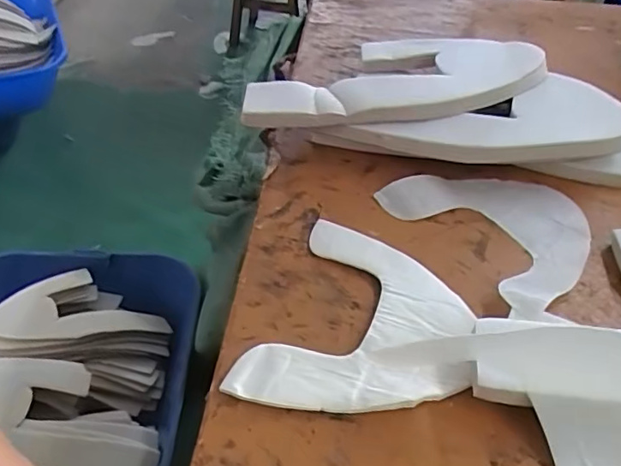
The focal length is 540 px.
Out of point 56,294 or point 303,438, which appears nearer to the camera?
point 303,438

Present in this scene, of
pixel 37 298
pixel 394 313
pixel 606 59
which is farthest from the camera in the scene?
pixel 37 298

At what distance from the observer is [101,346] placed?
104.2 cm

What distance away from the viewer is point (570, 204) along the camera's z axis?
0.53 m

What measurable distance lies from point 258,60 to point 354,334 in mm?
511

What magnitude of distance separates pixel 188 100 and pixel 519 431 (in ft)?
5.51

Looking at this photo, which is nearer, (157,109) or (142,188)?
(142,188)

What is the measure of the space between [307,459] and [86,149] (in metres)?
1.57

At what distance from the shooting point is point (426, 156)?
55.0 centimetres

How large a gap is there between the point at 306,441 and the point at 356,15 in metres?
0.67

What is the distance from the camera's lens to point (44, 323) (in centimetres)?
104.4

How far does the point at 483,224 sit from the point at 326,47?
15.15 inches

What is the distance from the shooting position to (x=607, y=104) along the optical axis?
57.3cm

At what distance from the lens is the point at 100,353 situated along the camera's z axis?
3.412 ft

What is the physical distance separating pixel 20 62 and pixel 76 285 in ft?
2.14

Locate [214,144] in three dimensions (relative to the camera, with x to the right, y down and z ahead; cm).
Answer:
(-12.4, -11.5, 70.0)

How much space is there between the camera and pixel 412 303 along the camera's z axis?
43.4 centimetres

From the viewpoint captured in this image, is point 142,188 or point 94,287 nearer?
point 94,287

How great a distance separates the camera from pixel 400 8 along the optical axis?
2.789ft

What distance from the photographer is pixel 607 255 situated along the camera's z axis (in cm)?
48.3

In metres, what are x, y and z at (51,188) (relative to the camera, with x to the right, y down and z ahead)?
(-0.767, -0.130, 1.610)

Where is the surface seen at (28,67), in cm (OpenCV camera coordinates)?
(-71.5, -42.1, 138.4)

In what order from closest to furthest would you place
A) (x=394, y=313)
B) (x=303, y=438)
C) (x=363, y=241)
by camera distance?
(x=303, y=438), (x=394, y=313), (x=363, y=241)
